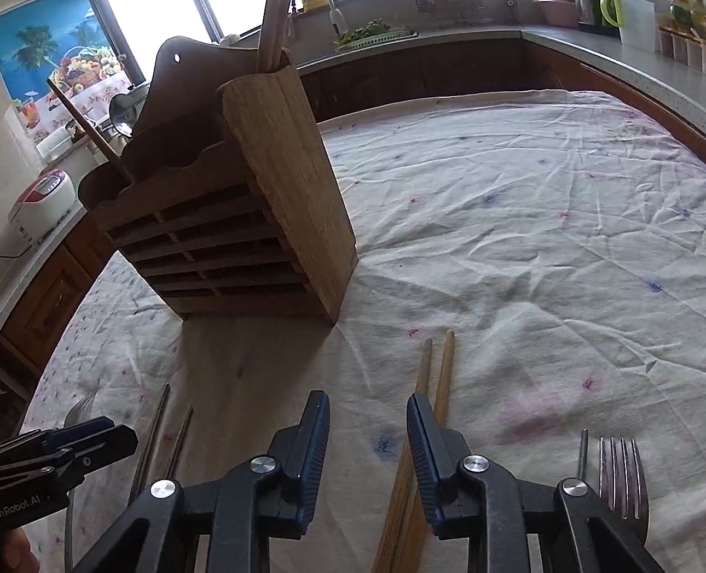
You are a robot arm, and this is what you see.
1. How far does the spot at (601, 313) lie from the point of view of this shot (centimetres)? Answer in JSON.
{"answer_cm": 13.9}
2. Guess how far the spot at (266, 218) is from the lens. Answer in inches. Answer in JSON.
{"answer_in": 5.7}
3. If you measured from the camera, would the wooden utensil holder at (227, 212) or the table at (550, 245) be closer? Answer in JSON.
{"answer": "wooden utensil holder"}
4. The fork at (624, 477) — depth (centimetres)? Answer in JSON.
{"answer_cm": 8.5}
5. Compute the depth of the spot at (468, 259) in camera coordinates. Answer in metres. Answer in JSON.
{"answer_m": 0.194}
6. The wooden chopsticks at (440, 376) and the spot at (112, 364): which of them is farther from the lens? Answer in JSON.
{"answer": "spot at (112, 364)"}
